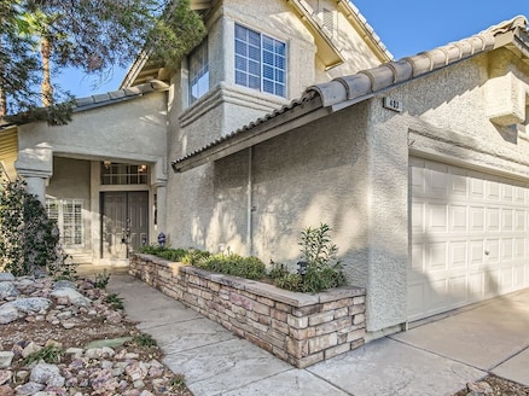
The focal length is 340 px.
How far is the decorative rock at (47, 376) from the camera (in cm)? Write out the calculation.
Edge pixels: (30, 372), (64, 379)
Real span ~ 35.8 cm
Apparent span = sqrt((64 - 30)**2 + (379 - 372)**2) = 35 px
Depth = focal length * real span / apparent span = 340 * 35.8 / 35 = 347.8 cm
